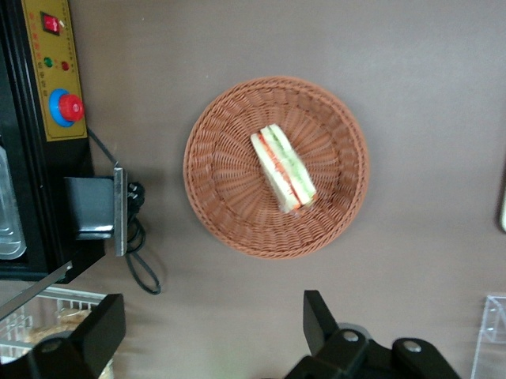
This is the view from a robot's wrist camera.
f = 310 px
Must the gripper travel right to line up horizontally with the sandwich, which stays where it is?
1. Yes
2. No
1. Yes
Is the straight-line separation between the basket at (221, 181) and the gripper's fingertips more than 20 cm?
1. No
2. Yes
2. Yes
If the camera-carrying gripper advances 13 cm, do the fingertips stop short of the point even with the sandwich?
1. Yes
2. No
1. Yes
